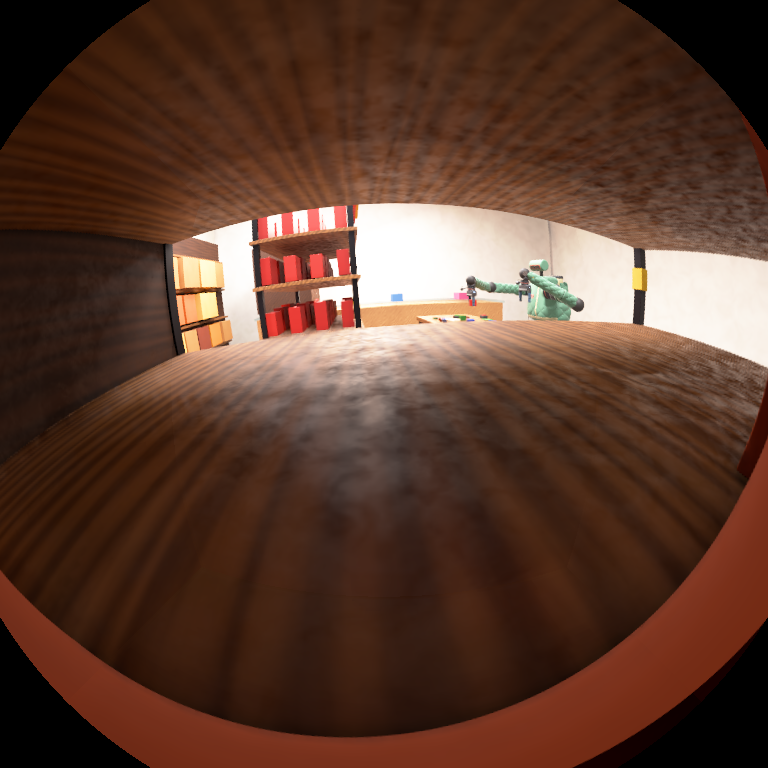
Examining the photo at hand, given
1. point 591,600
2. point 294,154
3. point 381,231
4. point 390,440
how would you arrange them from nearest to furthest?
point 591,600, point 390,440, point 294,154, point 381,231

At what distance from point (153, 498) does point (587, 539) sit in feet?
0.940

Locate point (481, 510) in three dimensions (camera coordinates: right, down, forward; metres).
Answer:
(0.056, 0.072, 0.136)

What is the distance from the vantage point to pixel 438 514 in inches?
5.44

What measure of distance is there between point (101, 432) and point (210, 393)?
0.197 meters

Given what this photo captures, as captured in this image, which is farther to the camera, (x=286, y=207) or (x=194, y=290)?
(x=194, y=290)

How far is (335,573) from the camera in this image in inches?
4.11

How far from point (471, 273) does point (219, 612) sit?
22.822 feet

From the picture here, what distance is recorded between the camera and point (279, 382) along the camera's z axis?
1.271ft

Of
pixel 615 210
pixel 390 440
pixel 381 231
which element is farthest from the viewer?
pixel 381 231

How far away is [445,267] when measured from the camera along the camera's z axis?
5929 millimetres

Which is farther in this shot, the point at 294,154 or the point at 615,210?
the point at 615,210

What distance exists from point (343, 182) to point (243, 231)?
248.92 inches

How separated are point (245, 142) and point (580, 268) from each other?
7504 millimetres

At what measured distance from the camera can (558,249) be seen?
573.1 cm

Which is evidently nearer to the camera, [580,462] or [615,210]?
[580,462]

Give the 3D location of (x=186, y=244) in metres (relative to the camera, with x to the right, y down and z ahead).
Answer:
(-2.900, -2.049, 2.859)

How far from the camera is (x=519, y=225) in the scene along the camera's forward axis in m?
5.696

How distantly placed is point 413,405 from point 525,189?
0.726 meters

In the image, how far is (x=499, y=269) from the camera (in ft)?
19.884

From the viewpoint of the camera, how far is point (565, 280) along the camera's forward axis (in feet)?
18.987

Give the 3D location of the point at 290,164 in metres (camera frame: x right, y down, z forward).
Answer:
(-0.193, -0.453, 0.407)

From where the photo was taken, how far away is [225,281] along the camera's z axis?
539.3 cm
